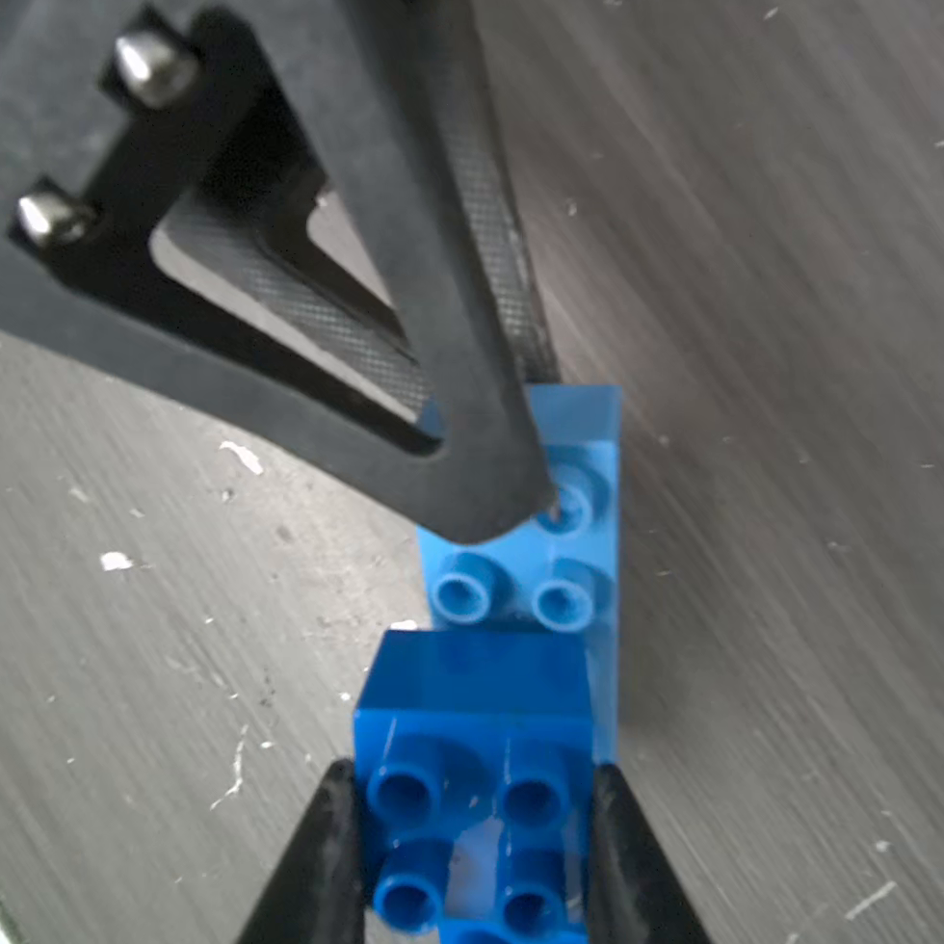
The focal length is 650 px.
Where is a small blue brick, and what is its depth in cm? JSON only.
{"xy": [539, 580], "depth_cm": 9.6}
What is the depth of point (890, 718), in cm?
18.1
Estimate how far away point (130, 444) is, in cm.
21.8
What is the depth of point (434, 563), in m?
0.099
